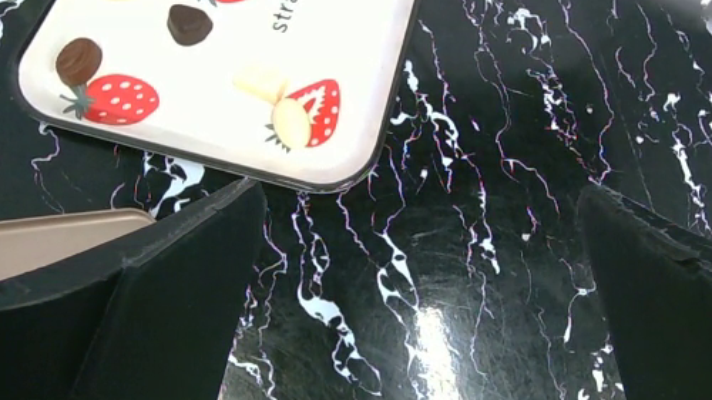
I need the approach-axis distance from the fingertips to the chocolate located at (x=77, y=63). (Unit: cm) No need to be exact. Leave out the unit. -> 21
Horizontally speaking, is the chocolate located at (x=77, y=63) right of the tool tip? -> No.
